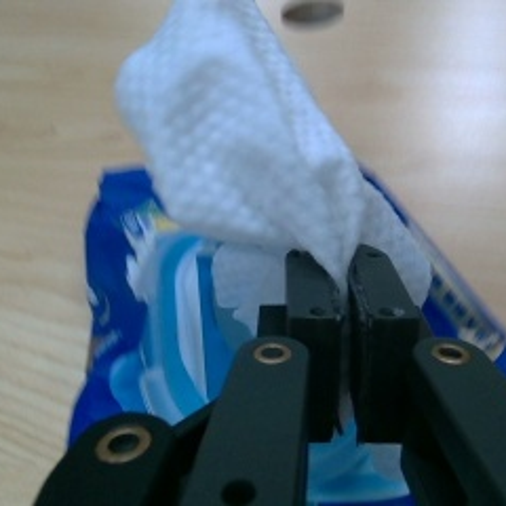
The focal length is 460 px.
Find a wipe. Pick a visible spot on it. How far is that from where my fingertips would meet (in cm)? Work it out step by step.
Where the fingertips would meet: pixel (332, 279), depth ~ 11.2 cm
Wipe: pixel (262, 184), depth ~ 9.5 cm
Forward = object depth - fingertip depth = 9.5 - 11.2 = -1.7 cm
Right of the fingertips ~ -1.6 cm
Down from the fingertips ~ -2.1 cm
Distance = sqrt(forward**2 + right**2 + down**2) = sqrt((-1.7)**2 + (-1.6)**2 + (-2.1)**2) = 3.1 cm
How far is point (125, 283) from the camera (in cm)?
16.1
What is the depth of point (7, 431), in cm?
17.2
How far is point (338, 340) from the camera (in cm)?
7.7
